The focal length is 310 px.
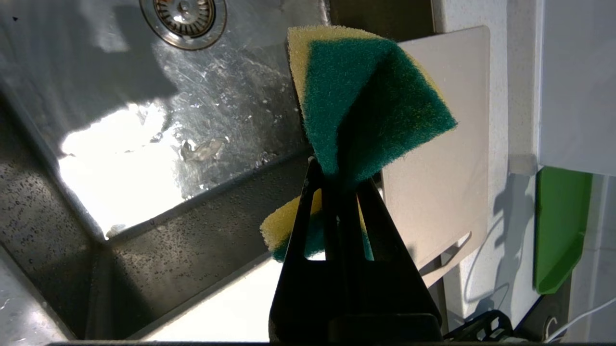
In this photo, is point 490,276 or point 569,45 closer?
point 569,45

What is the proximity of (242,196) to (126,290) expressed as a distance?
0.191m

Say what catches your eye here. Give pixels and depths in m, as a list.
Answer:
- drain (183, 17): 0.440 m

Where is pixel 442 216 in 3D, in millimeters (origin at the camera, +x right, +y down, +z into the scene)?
(206, 61, 483)

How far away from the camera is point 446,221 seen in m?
0.490

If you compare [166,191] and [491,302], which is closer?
[166,191]

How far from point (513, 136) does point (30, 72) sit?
2.356ft

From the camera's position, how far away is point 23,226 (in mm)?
263

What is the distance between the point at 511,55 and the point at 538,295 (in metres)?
0.641

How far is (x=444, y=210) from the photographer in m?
0.482

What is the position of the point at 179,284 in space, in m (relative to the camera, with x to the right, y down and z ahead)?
(-0.135, 0.112, 0.328)

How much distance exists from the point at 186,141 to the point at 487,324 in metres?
0.644

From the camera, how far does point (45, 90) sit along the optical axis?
370mm

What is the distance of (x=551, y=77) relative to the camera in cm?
48.8

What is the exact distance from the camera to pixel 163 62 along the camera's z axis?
435 millimetres

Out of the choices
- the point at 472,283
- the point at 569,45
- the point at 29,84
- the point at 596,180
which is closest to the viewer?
the point at 29,84

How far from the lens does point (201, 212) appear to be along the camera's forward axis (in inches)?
18.18

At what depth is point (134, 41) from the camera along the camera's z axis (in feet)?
1.357
